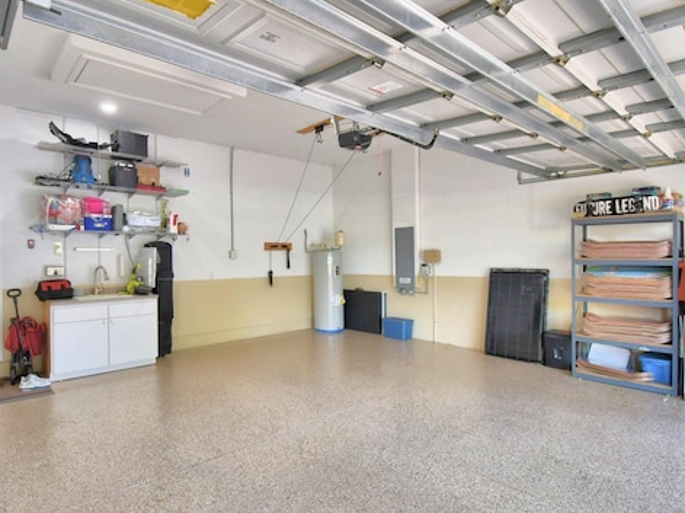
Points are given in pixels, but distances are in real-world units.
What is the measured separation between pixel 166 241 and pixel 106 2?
14.0 feet

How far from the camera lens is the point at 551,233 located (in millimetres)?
5805

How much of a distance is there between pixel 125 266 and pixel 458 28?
16.2 feet

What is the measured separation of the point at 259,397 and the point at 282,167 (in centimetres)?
453

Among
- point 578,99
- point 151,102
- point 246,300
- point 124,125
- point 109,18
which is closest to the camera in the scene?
point 109,18

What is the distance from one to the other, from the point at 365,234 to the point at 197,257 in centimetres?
303

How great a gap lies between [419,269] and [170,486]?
5135 millimetres

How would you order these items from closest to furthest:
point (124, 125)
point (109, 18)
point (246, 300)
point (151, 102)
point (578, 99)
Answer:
point (109, 18), point (578, 99), point (151, 102), point (124, 125), point (246, 300)

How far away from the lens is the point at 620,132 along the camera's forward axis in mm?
4150

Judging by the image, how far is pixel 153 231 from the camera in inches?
216

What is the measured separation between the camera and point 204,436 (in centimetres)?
314

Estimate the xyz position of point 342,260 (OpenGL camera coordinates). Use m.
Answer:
(-0.04, -0.08, -7.97)

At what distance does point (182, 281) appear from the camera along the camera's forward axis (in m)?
6.13

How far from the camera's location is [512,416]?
376cm

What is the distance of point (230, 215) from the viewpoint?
673 cm

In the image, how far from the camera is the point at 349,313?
25.7 feet

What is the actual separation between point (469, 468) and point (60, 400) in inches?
144

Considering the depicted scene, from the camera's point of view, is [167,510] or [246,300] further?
[246,300]

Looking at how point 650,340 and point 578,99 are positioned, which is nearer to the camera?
point 578,99

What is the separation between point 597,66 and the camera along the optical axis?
108 inches

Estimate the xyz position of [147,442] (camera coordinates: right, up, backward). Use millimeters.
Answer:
(-1431, -1362, -3002)

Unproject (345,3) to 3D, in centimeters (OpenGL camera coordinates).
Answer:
(0, 112, -191)

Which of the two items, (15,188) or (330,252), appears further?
(330,252)
